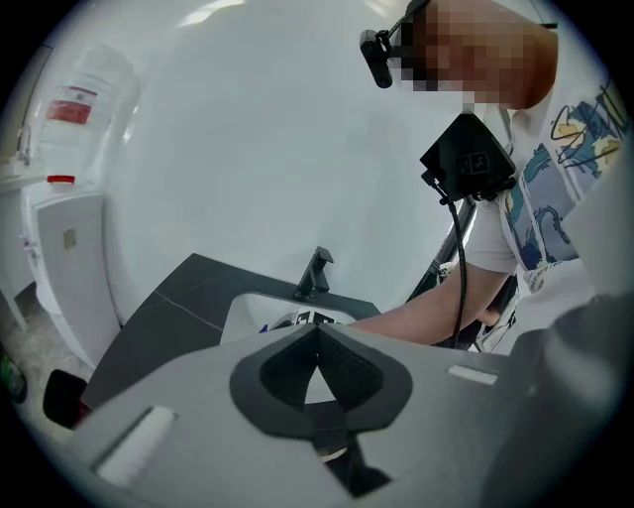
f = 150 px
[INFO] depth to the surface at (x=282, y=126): 35.8 centimetres
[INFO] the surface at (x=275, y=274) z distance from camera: 53.1 centimetres
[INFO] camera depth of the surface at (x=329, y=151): 41.7 centimetres
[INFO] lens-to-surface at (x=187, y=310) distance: 25.2 centimetres
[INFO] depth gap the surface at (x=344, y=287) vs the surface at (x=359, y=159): 18.4 centimetres
